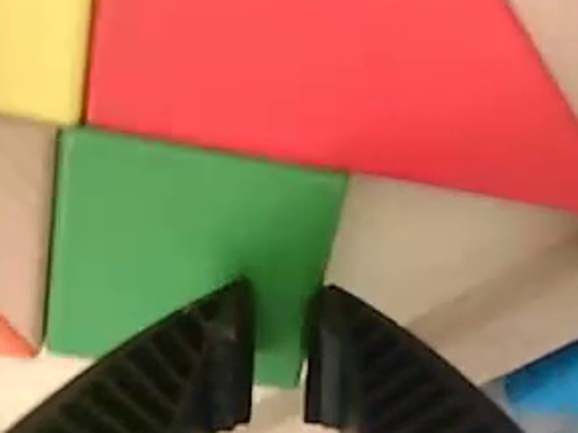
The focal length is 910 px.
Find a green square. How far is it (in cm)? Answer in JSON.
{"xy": [190, 236], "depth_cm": 11.8}
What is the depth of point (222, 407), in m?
0.108
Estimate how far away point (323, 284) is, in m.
0.118
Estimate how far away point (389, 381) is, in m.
0.100
